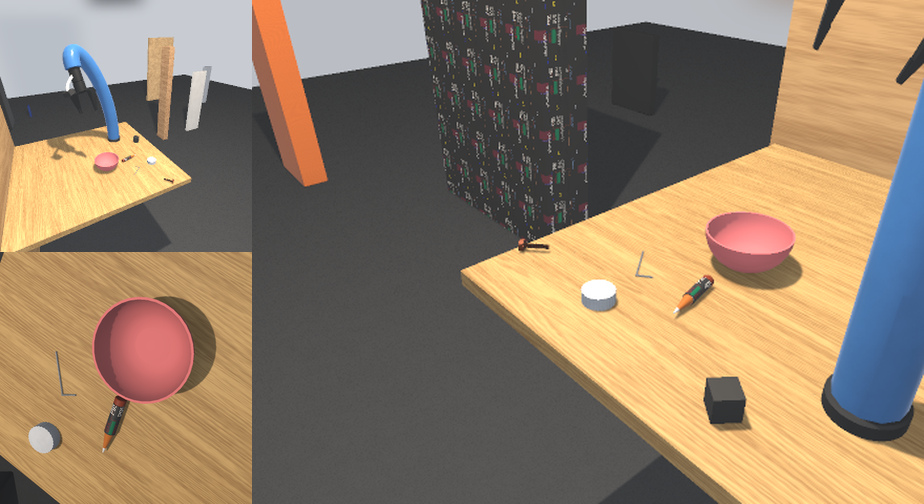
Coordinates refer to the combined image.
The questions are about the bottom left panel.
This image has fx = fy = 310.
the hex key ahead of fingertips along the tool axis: 36.6 cm
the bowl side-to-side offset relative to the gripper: Left 0.5 cm
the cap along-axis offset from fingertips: 35.5 cm
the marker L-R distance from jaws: Left 4.9 cm
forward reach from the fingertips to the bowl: 32.1 cm
